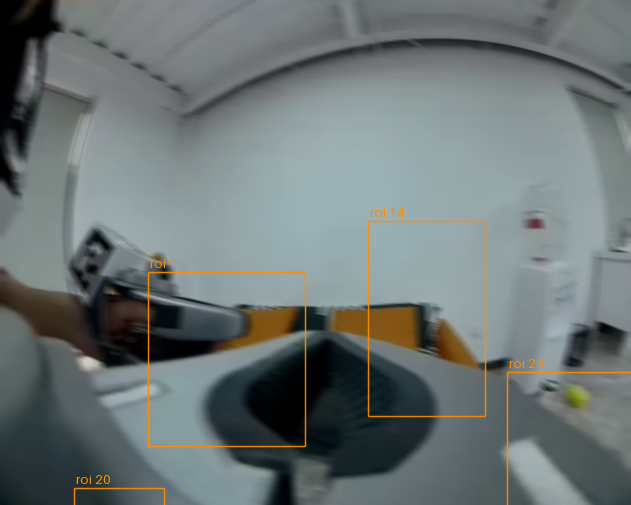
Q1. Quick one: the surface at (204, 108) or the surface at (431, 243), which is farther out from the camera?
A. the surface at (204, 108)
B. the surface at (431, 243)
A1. A.

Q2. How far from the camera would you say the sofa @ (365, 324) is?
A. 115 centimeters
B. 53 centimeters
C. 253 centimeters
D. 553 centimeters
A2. A.

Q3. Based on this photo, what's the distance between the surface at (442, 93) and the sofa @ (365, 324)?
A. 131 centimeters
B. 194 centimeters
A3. B.

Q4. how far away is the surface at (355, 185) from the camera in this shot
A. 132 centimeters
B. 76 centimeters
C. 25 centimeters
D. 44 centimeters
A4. A.

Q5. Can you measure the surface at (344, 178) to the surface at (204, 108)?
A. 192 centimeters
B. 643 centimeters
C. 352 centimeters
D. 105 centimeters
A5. A.

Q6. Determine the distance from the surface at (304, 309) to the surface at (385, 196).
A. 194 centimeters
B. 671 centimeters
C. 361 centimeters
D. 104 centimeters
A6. D.

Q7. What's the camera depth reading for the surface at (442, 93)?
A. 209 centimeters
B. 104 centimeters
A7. B.

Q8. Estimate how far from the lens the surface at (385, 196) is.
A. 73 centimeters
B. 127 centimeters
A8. B.

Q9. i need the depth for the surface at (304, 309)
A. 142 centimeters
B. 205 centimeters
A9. A.

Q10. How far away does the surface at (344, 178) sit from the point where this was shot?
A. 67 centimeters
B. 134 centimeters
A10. B.

